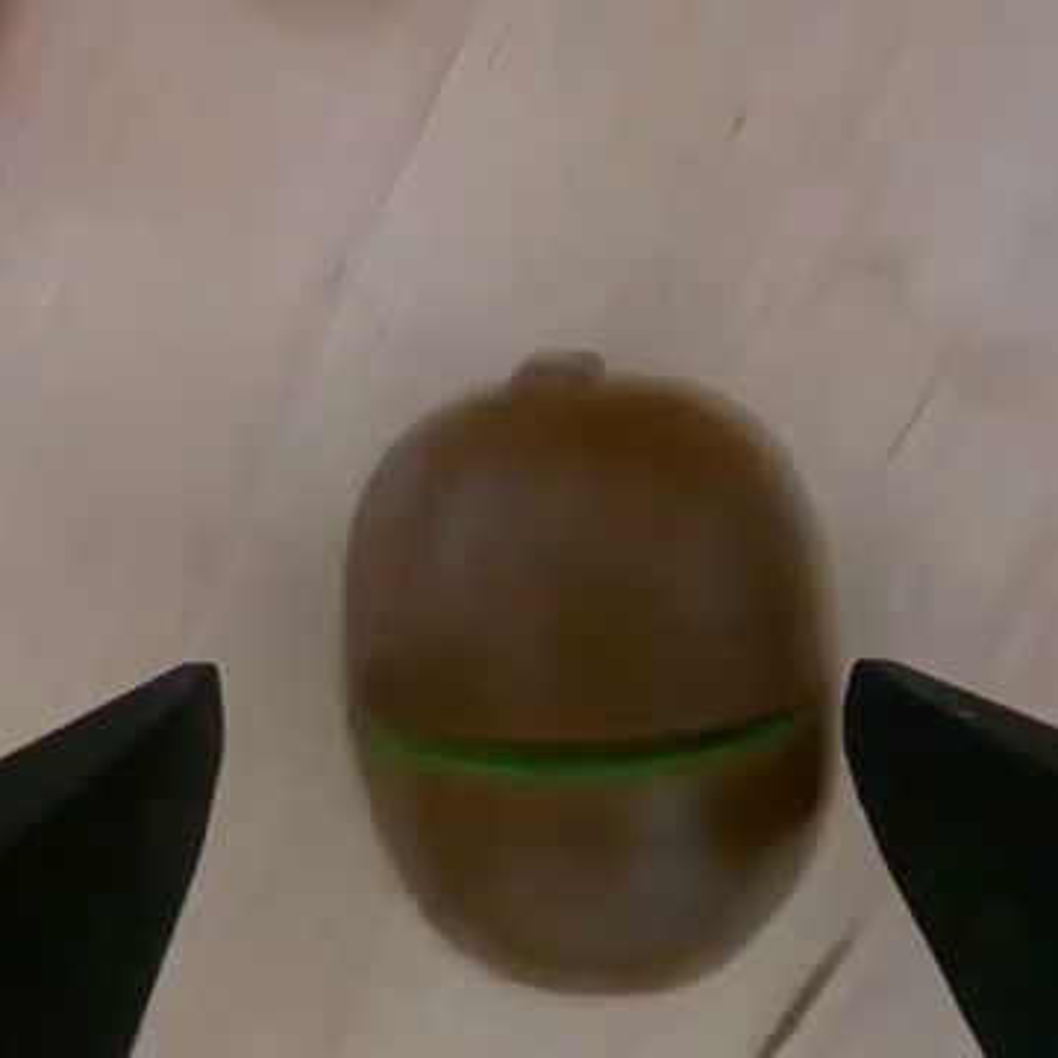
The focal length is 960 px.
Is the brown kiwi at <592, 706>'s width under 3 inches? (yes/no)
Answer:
Yes.
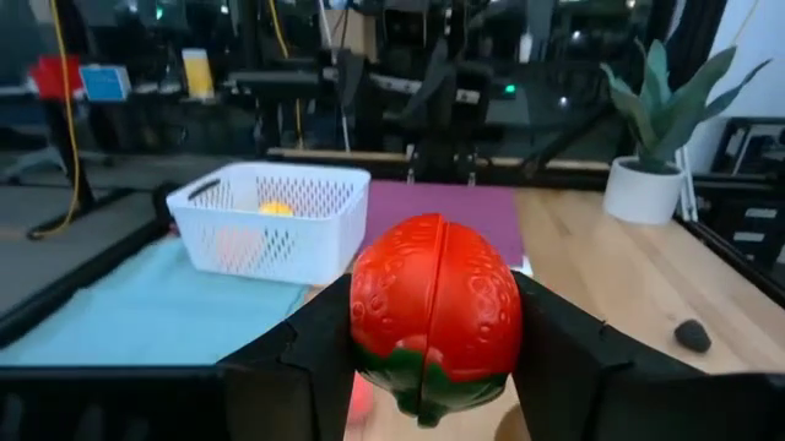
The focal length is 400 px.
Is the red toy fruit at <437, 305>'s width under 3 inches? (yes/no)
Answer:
Yes.
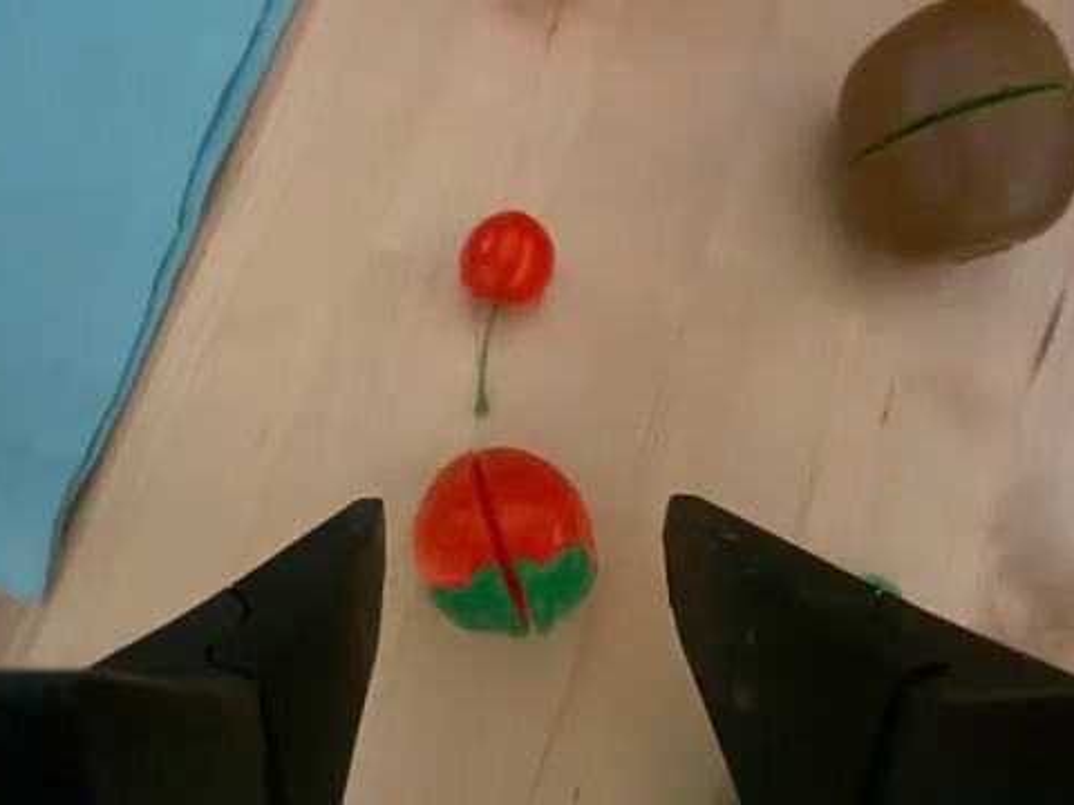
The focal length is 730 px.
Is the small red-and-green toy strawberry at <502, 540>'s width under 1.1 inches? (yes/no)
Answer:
No.
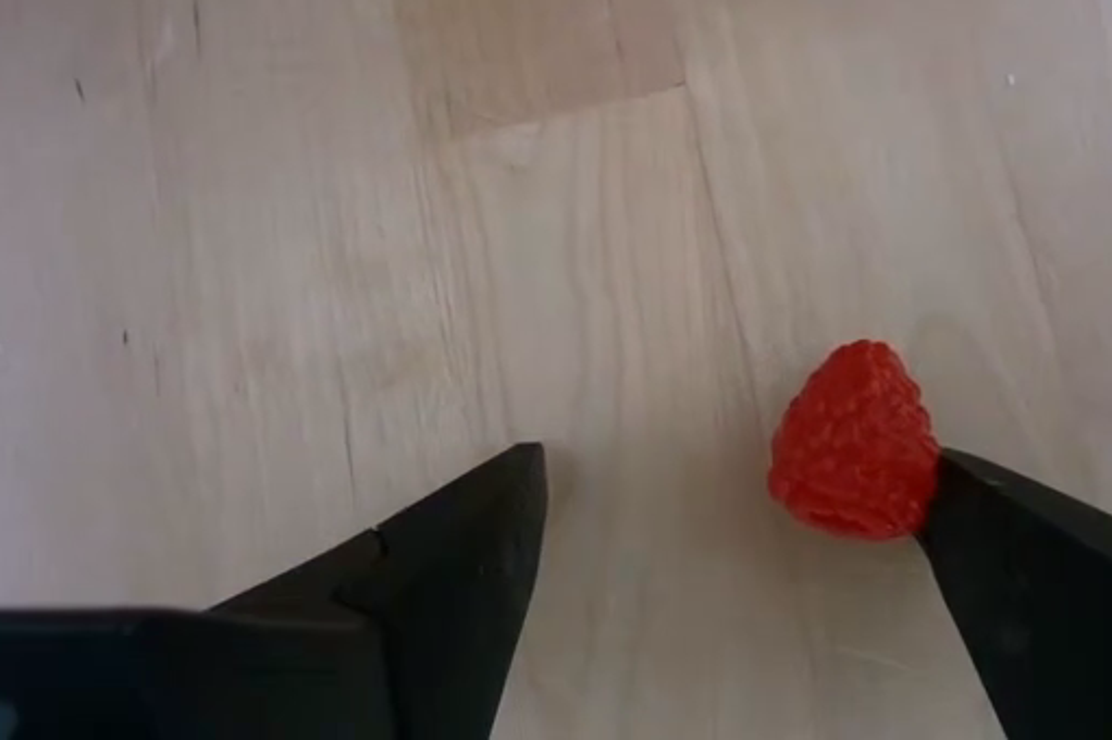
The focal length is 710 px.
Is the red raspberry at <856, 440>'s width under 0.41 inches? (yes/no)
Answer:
No.
